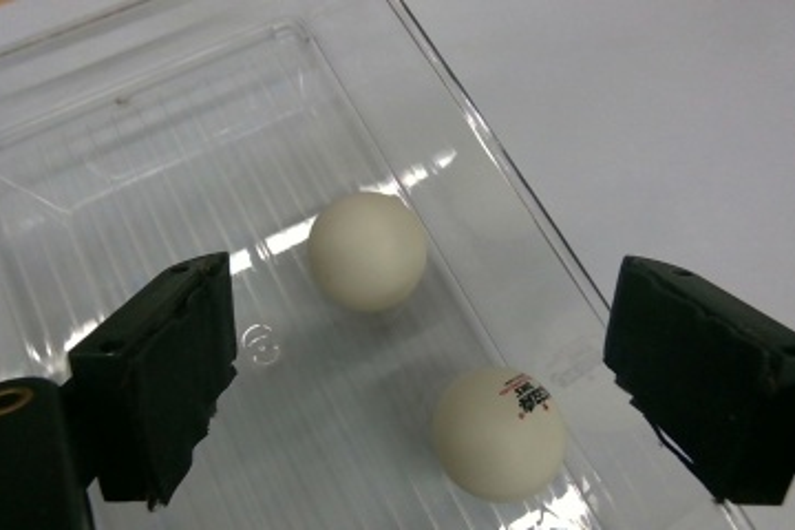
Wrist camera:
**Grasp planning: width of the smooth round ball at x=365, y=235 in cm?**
about 3.9 cm

